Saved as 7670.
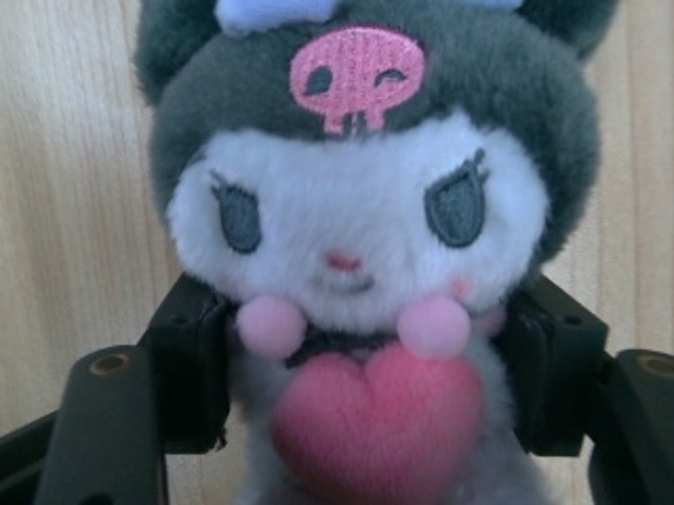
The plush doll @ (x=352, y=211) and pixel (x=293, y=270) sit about 0.5 inches from each other.
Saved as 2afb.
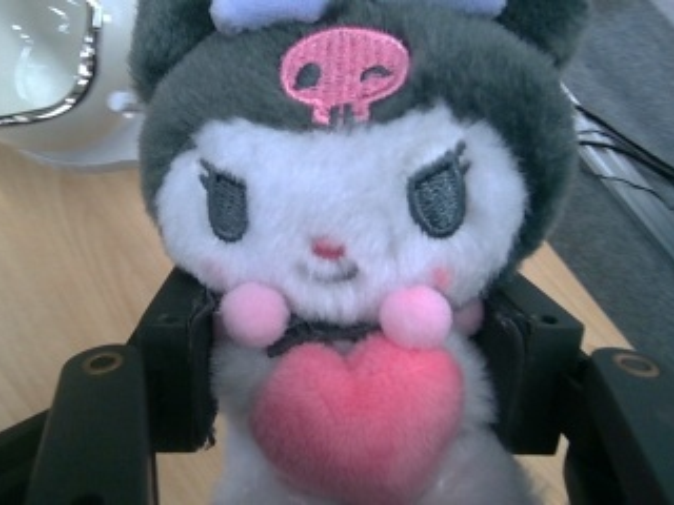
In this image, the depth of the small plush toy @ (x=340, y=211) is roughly 2.8 inches.
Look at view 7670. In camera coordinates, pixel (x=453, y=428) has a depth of 2.7 inches.
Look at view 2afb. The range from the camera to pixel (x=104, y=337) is 11.5 inches.
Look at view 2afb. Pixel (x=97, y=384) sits 2.4 inches from the camera.
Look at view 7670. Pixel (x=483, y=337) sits 3.3 inches from the camera.
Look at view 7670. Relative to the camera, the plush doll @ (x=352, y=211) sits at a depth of 2.6 inches.
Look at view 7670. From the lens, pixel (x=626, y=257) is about 4.5 inches away.
